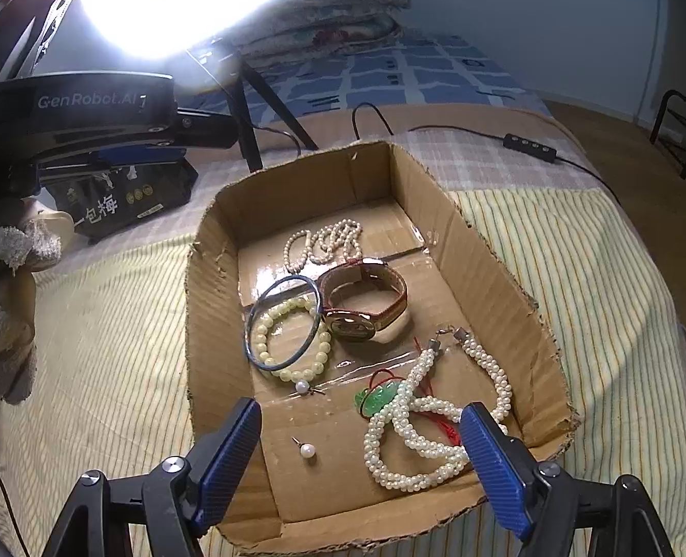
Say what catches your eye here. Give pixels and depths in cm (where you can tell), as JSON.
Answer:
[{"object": "thin pearl necklace", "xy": [327, 243]}, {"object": "blue bangle", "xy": [258, 315]}, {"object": "green jade pendant", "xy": [376, 397], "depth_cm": 17.6}, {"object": "thick pearl rope", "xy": [417, 448]}, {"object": "brown-strap watch", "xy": [368, 297], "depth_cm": 22.9}, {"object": "loose pearl earring", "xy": [308, 451], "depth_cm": 16.1}]

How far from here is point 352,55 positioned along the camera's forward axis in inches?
32.78

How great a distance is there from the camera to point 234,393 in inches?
7.04

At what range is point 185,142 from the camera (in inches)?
4.96

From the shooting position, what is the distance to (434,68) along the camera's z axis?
2.134 ft

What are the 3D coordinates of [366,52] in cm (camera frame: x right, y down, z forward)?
(6.3, -74.4, 83.6)

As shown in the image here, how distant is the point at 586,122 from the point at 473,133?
1379mm

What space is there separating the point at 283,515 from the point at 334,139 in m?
0.421

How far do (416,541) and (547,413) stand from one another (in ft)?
0.330

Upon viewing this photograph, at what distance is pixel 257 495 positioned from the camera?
141mm

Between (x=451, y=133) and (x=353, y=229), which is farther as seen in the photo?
(x=451, y=133)

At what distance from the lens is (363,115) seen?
444 millimetres

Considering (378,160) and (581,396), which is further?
(378,160)

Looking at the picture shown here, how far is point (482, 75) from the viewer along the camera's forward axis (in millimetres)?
603

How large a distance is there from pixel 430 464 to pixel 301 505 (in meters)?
0.079

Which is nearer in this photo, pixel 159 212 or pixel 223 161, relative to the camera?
pixel 159 212

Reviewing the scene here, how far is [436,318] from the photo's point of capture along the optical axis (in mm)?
209

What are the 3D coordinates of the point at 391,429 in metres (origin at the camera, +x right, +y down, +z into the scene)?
(0.028, 0.087, 0.166)
